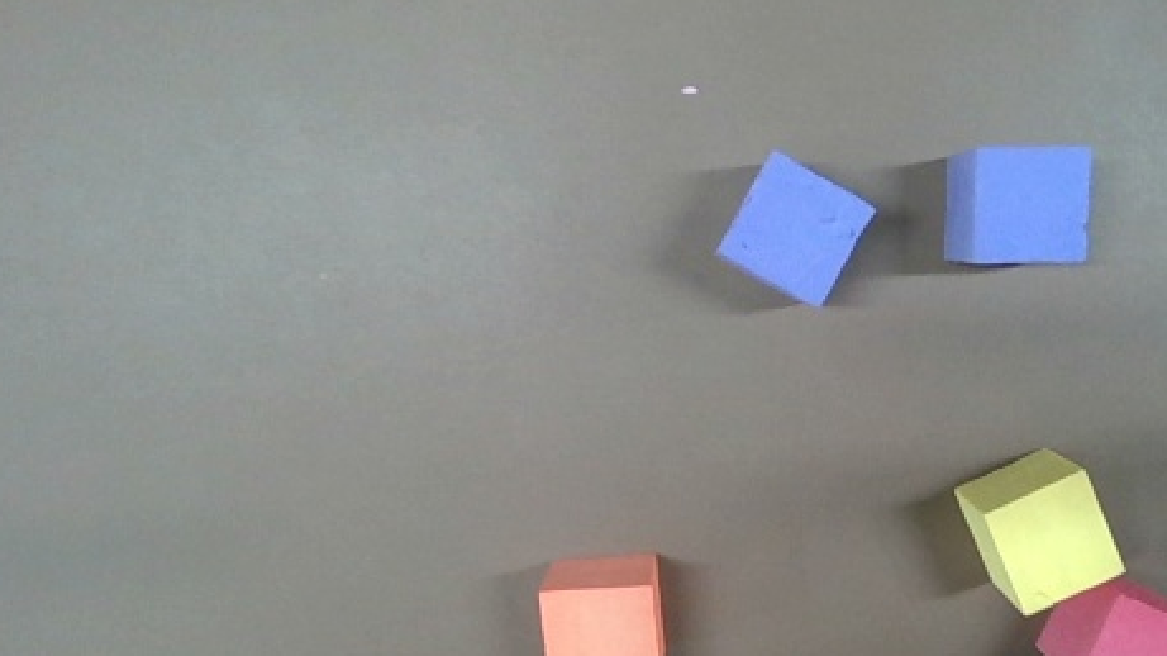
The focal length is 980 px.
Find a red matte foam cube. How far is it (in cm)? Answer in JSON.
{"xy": [1122, 644], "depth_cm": 53.7}
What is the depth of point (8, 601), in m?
0.593
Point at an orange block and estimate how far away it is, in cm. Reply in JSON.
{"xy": [598, 601], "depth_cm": 53.3}
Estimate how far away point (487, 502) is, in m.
0.585
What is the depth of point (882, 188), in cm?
56.0
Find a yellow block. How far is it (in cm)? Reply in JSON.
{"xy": [1044, 538], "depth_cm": 52.8}
